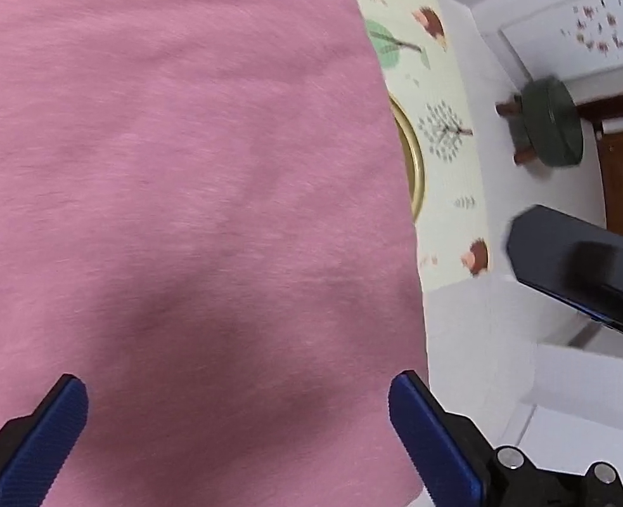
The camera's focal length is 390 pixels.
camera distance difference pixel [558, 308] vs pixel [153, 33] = 53.5 in
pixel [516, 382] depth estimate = 53.5 in
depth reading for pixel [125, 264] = 7.1 in
